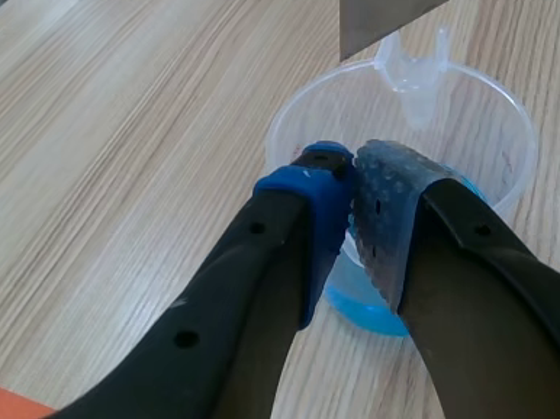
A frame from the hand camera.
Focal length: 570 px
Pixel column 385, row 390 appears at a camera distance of 23.2 centimetres.
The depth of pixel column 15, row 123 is 38.4 centimetres.
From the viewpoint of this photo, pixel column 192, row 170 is 33.0 centimetres away.
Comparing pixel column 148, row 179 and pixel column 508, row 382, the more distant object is pixel column 148, row 179.
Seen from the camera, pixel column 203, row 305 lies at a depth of 7.6 centimetres.
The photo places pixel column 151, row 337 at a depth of 7.1 centimetres.
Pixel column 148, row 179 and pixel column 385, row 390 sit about 17.8 centimetres from each other.
